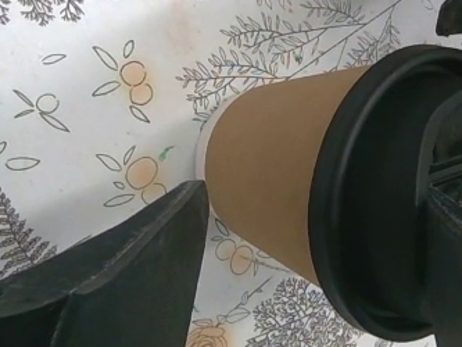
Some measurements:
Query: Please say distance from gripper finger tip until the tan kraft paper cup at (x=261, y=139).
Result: About 31 millimetres.
